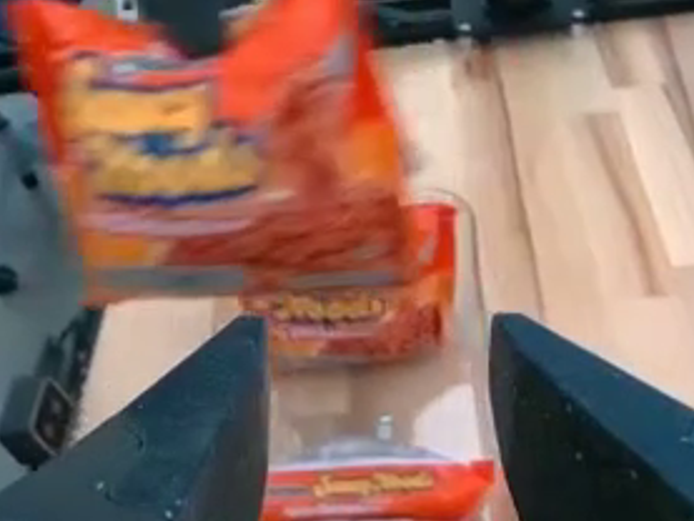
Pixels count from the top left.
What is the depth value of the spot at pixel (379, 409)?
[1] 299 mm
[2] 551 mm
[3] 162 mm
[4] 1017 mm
2

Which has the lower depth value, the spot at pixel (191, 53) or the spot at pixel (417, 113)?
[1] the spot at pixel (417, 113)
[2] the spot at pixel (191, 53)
2

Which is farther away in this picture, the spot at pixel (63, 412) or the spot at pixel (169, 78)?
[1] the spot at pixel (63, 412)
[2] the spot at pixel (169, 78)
1

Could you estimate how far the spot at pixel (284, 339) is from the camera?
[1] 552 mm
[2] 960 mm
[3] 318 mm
1

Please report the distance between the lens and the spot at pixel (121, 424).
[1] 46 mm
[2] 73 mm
2

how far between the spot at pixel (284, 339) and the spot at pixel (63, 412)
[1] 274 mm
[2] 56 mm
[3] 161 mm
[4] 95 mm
3

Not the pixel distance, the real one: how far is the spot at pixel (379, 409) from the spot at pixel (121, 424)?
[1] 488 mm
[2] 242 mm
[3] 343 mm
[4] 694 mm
1

